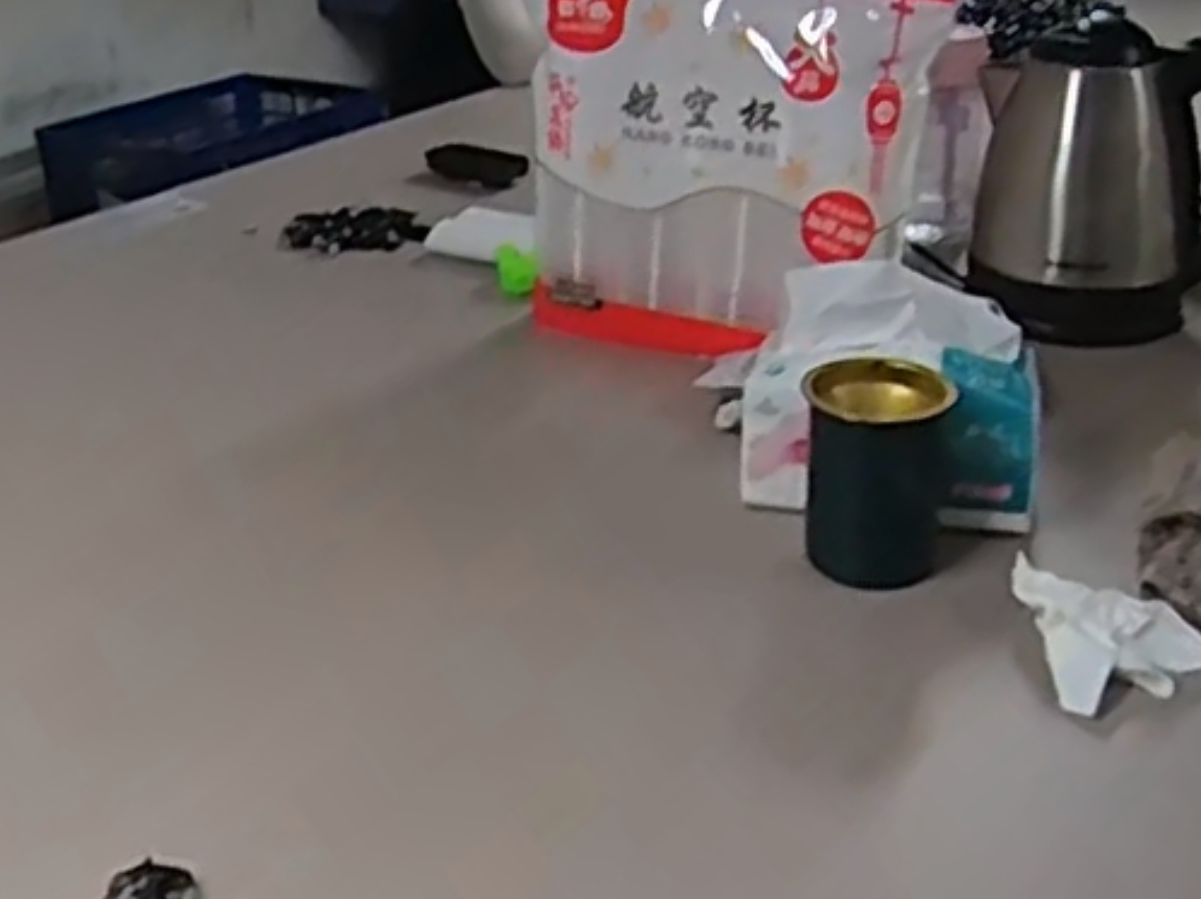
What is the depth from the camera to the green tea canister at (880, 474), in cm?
75.2
